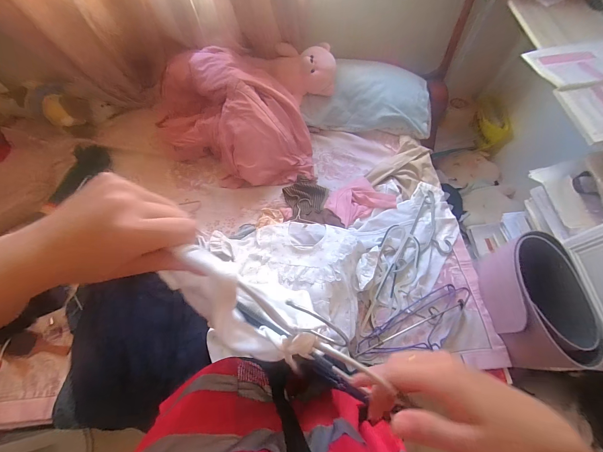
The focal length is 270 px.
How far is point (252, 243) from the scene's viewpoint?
40.65 inches

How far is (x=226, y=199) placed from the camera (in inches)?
45.53

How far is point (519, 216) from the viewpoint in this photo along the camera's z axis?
1112mm

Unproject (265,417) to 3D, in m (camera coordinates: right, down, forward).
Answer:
(-0.047, 0.254, 0.358)

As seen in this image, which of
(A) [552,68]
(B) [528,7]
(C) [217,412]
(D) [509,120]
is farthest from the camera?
(D) [509,120]

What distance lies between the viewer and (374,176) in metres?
1.12

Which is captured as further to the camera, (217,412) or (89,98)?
(89,98)

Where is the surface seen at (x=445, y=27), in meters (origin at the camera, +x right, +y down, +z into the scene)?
(0.626, -0.866, 1.146)

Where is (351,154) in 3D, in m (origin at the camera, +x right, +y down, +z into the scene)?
(0.228, -0.321, 1.198)

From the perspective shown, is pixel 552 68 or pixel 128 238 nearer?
pixel 128 238

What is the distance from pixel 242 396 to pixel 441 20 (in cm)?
151.0

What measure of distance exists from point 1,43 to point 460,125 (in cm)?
222.8

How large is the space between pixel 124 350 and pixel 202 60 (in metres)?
1.05

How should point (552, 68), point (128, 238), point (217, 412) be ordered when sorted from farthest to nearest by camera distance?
point (552, 68), point (217, 412), point (128, 238)

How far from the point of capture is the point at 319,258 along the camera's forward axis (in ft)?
3.00

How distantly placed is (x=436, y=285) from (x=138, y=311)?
1022 mm

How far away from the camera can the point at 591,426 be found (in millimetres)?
825

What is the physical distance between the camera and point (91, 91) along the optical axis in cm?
117.8

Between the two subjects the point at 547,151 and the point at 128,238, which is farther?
the point at 547,151

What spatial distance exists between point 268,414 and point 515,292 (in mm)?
788

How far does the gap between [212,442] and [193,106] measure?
1.17 meters

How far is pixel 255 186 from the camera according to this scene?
1.15 m

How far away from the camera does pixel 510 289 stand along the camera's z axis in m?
0.79
